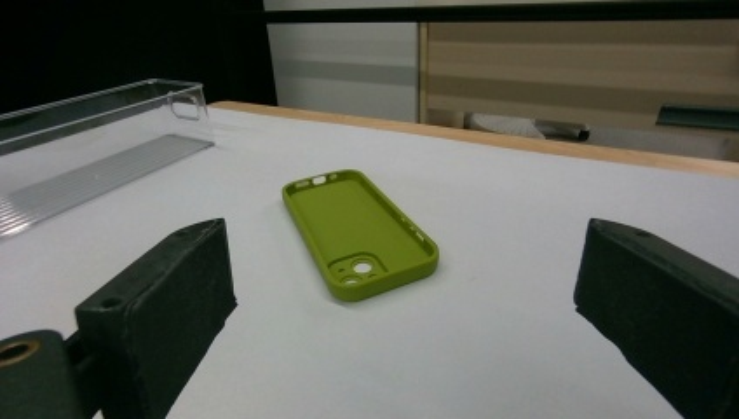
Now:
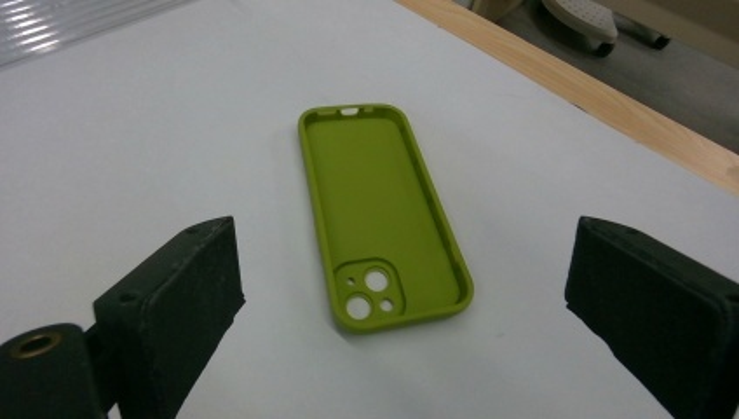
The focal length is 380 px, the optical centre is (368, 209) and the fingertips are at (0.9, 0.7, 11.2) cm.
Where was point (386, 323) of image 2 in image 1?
[373, 281]
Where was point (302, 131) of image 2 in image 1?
[286, 198]
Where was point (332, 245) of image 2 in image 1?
[322, 251]
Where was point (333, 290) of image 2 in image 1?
[328, 275]
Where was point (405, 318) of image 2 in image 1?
[388, 274]
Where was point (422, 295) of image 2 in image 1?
[401, 265]
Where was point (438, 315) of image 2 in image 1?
[415, 269]
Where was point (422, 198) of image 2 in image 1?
[387, 213]
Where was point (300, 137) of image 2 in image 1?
[285, 201]
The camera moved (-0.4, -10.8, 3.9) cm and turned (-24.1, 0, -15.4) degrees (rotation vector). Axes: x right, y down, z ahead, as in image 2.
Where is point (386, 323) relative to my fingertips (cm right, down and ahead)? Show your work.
Same point in image 1: (373, 281)
Lens distortion: small
Corrected for the turn = (373, 281) rotated by (24.1, 0, 15.4) degrees = (375, 119)
Parallax in y = 119 − 323 = -204 px
Pixels from centre = 119 − 209 = -90 px
Depth = (focal length × move down − pixels from centre × move ahead) / parallax = (380 × (-10.8) − (-90) × 3.9) / (-204) = (-4104 − (-351)) / (-204) = -3753 / (-204) = 18.4 cm
Right of the camera = (x − centre x) × depth / focal length = (386 − 368) × 18.4 / 380 = 0.9 cm
Down from the camera = (y − centre y) × depth / focal length = (323 − 209) × 18.4 / 380 = 5.5 cm
Offset = (right, down, depth) − fingertips = (0.9, 5.5, 18.4) − (0.9, 0.7, 11.2) = (0.0, 4.8, 7.2) cm
Between the fingers? no
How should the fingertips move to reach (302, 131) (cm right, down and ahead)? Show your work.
Same point in image 1: (286, 198)
Lens distortion: small
Corrected for the turn = (286, 198) rotated by (24.1, 0, 15.4) degrees = (306, 2)
Parallax in y = 2 − 131 = -129 px
Pixels from centre = 2 − 209 = -207 px
Depth = (focal length × move down − pixels from centre × move ahead) / parallax = (380 × (-10.8) − (-207) × 3.9) / (-129) = (-4104 − (-807.3)) / (-129) = -3296.7 / (-129) = 25.6 cm
Right of the camera = (x − centre x) × depth / focal length = (302 − 368) × 25.6 / 380 = -4.4 cm
Down from the camera = (y − centre y) × depth / focal length = (131 − 209) × 25.6 / 380 = -5.3 cm
Offset = (right, down, depth) − fingertips = (-4.4, -5.3, 25.6) − (0.9, 0.7, 11.2) = (-5.3, -6.0, 14.4) cm
Between the fingers? no
